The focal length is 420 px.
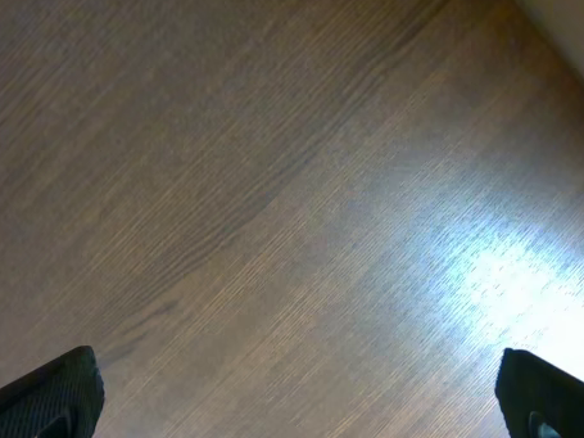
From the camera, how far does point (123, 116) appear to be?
31.8 cm

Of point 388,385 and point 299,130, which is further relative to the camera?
point 388,385

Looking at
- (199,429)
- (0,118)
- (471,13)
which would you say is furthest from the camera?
(199,429)

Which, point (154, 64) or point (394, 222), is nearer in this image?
point (154, 64)

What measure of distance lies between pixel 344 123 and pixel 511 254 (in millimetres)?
190

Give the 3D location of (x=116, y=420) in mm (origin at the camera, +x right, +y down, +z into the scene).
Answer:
(-146, 168, 350)

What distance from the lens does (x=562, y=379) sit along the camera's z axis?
0.243ft

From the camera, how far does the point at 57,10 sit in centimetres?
30.4

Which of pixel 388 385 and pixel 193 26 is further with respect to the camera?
pixel 388 385

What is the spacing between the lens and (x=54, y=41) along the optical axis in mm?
307

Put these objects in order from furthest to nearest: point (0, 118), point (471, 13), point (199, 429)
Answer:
point (199, 429) → point (471, 13) → point (0, 118)

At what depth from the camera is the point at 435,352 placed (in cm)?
37.0

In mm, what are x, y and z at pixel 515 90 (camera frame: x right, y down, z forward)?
(190, -109, 346)

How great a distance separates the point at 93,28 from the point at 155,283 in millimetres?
198

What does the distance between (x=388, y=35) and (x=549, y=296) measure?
0.274m

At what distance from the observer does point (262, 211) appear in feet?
1.110

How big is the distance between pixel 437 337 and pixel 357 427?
0.354 ft

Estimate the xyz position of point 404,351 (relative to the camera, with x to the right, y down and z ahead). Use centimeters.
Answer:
(10.1, 11.7, 36.7)

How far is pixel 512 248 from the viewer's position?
364 millimetres

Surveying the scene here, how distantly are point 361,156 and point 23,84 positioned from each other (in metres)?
0.261

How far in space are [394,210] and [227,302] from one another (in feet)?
0.521

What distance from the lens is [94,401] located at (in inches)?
3.69

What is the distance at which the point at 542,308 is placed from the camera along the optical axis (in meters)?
0.375
